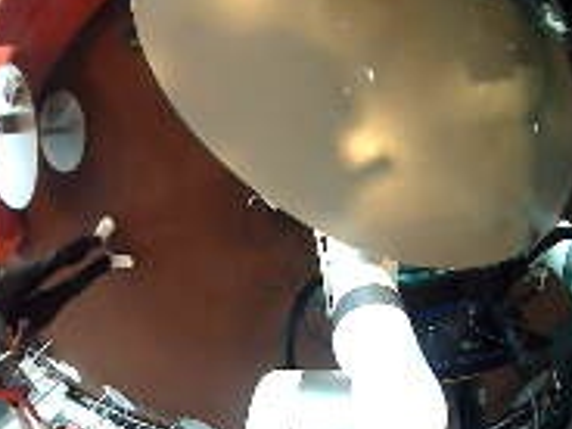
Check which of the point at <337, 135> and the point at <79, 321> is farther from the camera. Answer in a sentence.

Between the point at <79, 321> and the point at <337, 135>, the one that lies farther from the camera is the point at <79, 321>.

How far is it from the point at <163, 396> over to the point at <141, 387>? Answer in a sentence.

The point at <163, 396> and the point at <141, 387> are 1.1 feet apart.

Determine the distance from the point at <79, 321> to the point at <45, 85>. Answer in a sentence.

The point at <79, 321> and the point at <45, 85> sit about 8.2 feet from each other.

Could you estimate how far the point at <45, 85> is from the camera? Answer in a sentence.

The point at <45, 85> is at a depth of 3.1 feet.

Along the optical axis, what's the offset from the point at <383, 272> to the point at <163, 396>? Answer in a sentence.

Relative to the camera, the point at <163, 396> is deeper than the point at <383, 272> by 5.2 feet.

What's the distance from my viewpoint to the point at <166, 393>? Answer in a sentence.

Seen from the camera, the point at <166, 393> lies at a depth of 6.2 feet.

